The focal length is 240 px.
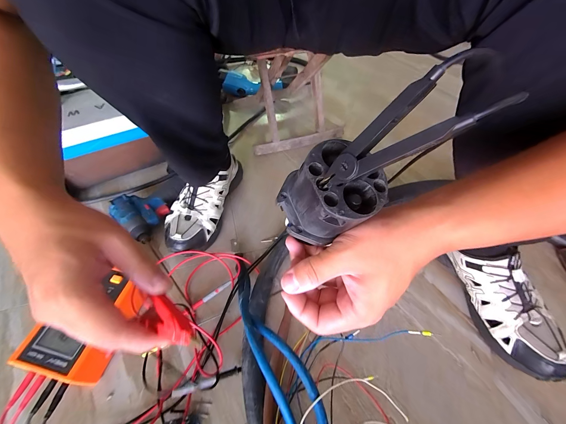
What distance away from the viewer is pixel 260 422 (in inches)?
11.94

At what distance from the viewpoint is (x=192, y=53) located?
24.5cm

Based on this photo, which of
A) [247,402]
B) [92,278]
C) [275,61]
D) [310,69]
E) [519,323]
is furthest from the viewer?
[310,69]

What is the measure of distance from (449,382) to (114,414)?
494 mm

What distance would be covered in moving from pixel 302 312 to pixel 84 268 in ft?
0.534

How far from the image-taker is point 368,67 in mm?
982

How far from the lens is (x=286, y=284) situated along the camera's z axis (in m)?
0.194

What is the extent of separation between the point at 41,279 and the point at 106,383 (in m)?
0.309

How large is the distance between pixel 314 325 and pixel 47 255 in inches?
7.77

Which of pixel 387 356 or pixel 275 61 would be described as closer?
pixel 387 356

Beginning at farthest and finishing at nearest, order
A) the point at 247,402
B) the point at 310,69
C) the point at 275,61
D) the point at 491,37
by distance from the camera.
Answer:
the point at 310,69 → the point at 275,61 → the point at 247,402 → the point at 491,37

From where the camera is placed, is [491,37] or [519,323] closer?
[491,37]

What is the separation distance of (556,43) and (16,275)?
2.650ft

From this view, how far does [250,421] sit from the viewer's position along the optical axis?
1.010 feet

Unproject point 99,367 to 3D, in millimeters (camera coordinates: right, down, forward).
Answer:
(-273, 231, 360)

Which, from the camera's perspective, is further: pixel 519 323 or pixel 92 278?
pixel 519 323

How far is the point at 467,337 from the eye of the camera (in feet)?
1.311

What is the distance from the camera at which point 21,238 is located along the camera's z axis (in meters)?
0.176

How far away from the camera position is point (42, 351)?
1.096ft

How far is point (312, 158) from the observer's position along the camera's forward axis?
6.61 inches

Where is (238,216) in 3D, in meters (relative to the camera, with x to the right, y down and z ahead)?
(-0.101, 0.010, 0.553)

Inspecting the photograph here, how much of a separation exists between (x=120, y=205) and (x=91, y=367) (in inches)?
11.39

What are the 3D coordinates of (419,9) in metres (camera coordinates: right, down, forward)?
(0.126, -0.187, 0.221)
